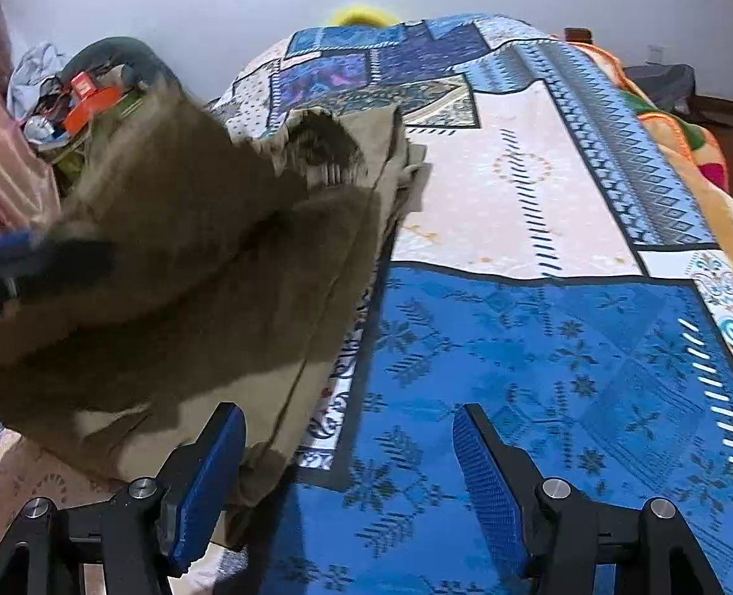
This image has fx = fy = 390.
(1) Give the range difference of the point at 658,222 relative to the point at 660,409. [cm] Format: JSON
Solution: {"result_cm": 8.9}
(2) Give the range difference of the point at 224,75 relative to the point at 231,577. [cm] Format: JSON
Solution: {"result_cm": 136.4}
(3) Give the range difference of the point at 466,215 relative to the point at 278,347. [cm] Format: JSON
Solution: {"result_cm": 11.6}
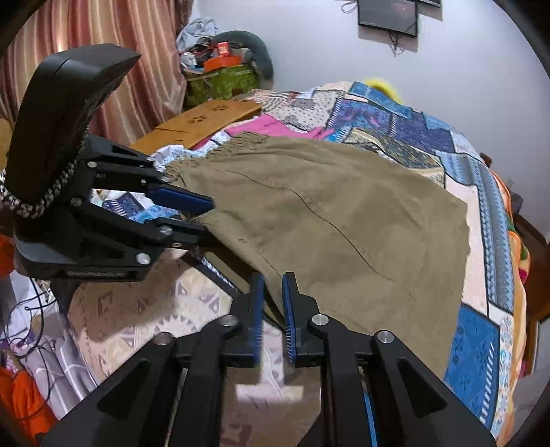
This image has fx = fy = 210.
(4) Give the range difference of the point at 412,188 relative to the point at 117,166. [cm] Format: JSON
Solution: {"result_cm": 13.2}
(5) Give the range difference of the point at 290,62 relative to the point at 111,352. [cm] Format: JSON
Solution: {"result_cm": 120.1}
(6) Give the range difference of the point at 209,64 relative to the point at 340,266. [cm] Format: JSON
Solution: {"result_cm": 101.6}
